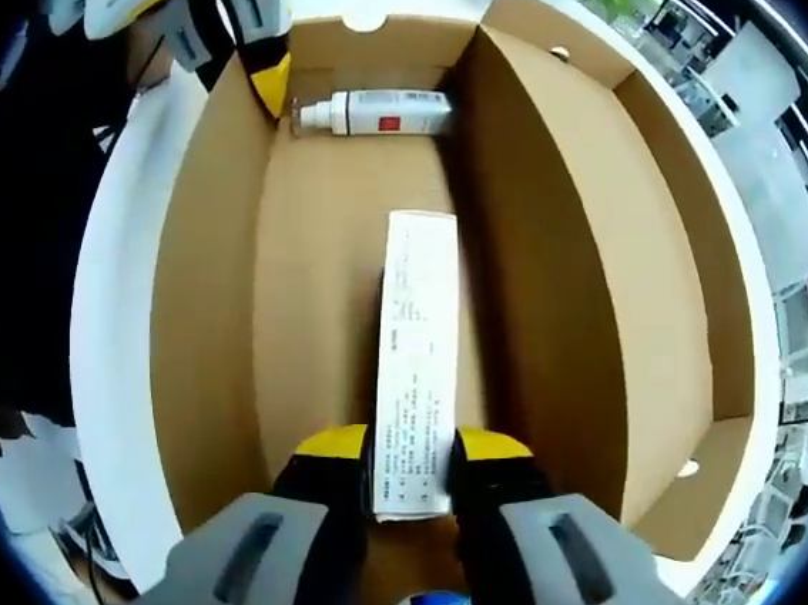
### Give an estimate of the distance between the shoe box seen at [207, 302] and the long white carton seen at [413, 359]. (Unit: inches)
Around 3.7 inches

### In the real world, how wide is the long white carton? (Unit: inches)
Around 1.1 inches

